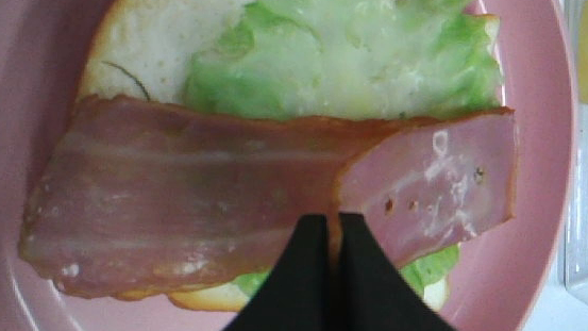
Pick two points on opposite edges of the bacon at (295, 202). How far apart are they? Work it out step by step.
True span ≈ 14.6 cm
Endpoints: (30, 194), (510, 210)
Apparent span = √((510 - 30)² + (210 - 194)²) = 480 px
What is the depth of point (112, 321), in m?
0.15
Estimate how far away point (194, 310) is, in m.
0.15
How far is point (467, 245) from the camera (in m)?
0.22
